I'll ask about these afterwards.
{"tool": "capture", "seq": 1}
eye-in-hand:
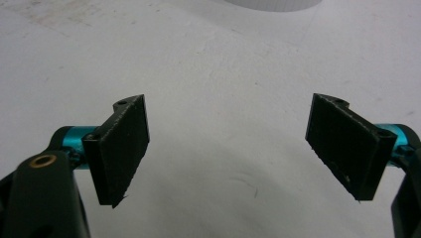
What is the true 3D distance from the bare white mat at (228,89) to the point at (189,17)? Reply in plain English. 10.6 cm or so.
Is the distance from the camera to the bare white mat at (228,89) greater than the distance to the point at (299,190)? yes
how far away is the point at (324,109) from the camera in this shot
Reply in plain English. It's 9.3 cm away.
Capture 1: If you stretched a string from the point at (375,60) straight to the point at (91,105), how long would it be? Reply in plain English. My estimate is 24.2 cm.
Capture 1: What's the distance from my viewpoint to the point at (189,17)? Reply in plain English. The camera is 22.3 cm from the point at (189,17).
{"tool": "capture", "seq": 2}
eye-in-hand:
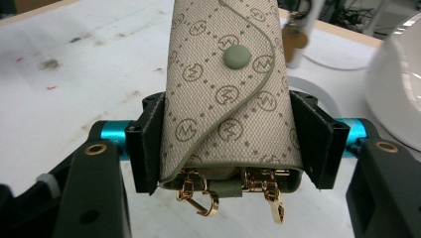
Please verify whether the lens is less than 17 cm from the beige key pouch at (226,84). yes
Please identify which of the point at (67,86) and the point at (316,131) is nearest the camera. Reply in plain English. The point at (316,131).
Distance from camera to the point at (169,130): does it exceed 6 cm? yes
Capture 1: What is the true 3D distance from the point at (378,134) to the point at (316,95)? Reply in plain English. ~3.4 cm
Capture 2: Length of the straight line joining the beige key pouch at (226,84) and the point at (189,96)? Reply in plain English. Straight line: 1.6 cm.
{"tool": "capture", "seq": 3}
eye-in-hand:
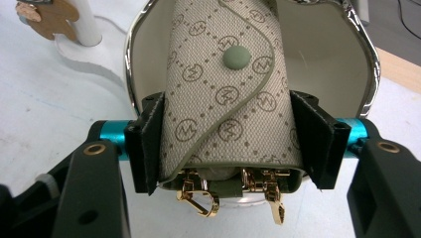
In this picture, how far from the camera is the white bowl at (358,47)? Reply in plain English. 11.0 cm from the camera.
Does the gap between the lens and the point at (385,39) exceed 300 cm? no
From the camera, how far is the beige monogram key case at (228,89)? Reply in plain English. The beige monogram key case at (228,89) sits about 8.9 cm away.
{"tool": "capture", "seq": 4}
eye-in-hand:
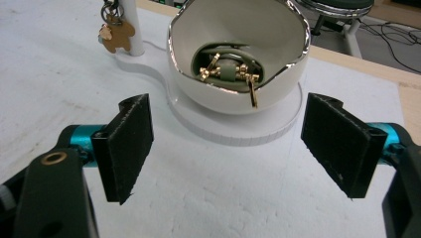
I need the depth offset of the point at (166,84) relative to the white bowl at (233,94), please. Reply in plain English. 8.3 cm behind.
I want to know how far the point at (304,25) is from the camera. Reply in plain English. The camera is 19.1 cm from the point at (304,25).
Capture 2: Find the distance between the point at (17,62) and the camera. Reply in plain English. Close to 30.8 cm.
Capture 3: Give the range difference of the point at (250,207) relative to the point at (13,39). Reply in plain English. My estimate is -3.1 cm.
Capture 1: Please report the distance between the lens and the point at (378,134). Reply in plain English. Somewhere near 6.9 cm.
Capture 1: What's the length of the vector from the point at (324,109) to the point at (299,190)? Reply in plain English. I'd say 5.5 cm.
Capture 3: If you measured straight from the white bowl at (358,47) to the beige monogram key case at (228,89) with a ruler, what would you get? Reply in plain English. Roughly 7.7 cm.
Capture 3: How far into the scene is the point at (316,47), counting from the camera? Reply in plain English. I'd estimate 12.8 cm.
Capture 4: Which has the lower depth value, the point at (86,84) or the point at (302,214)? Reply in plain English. The point at (302,214) is closer.
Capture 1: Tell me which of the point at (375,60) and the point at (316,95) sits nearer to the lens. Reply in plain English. Going with the point at (316,95).
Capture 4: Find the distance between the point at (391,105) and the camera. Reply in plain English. Roughly 28.4 cm from the viewpoint.
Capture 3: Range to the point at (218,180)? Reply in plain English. Roughly 8.7 cm.
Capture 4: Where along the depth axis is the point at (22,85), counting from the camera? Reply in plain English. 26.0 cm, roughly.
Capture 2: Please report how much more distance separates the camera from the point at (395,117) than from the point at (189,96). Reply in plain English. It's 8.3 cm farther away.
